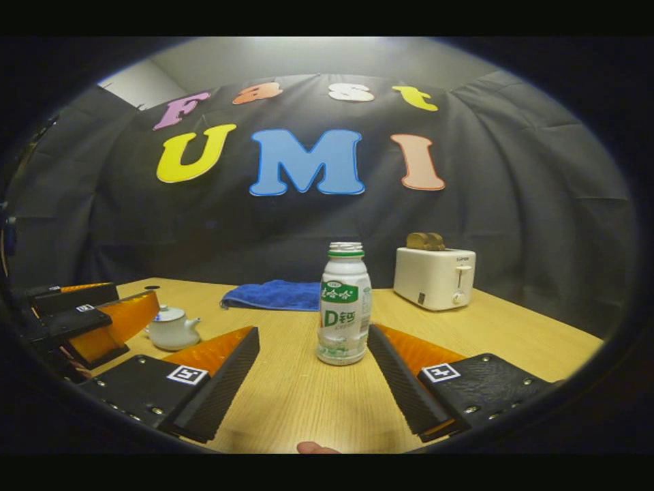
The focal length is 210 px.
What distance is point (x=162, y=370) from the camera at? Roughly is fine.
2 inches

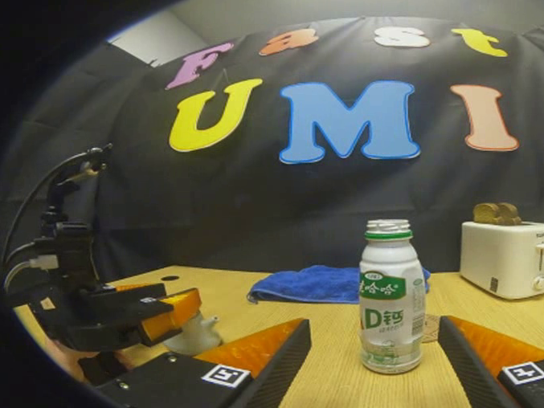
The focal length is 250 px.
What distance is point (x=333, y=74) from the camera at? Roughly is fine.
23 inches

